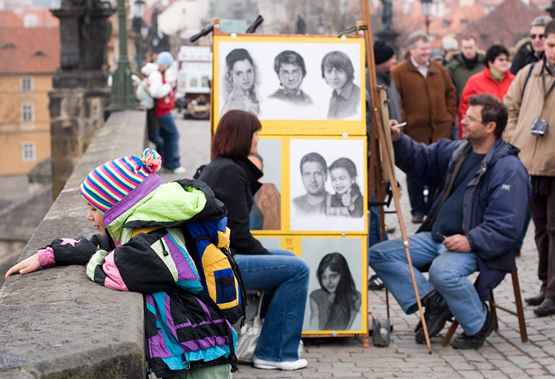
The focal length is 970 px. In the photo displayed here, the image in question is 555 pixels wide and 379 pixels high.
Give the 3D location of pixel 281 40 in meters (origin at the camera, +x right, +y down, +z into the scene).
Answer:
(0.03, -0.96, 6.25)

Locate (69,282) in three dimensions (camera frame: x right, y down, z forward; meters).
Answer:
(-0.75, 0.33, 3.51)

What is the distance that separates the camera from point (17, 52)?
201 ft

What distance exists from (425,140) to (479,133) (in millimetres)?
4122

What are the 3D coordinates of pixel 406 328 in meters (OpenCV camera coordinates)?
(0.89, 0.96, 6.72)

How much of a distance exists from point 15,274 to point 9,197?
201 feet

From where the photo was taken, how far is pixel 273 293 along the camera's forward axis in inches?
222

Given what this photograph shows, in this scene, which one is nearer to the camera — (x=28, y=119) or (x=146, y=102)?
(x=146, y=102)

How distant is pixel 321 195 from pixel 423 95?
433 cm

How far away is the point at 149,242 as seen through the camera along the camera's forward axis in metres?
3.35

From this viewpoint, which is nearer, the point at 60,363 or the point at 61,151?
the point at 60,363

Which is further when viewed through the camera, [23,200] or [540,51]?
[23,200]

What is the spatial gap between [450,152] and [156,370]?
3703 millimetres

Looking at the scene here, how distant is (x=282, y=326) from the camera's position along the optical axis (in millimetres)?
5579

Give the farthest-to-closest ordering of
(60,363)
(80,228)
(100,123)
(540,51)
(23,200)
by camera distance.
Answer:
(23,200)
(100,123)
(540,51)
(80,228)
(60,363)

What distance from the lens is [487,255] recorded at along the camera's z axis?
600cm

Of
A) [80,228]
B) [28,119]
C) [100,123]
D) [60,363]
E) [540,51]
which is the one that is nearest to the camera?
[60,363]

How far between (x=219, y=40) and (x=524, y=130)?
2352 mm

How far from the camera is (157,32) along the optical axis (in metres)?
65.9

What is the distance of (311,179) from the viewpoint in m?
6.17

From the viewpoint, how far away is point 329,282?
6231 millimetres

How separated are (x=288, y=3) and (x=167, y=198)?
50.2m

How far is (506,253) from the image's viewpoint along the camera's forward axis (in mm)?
6033
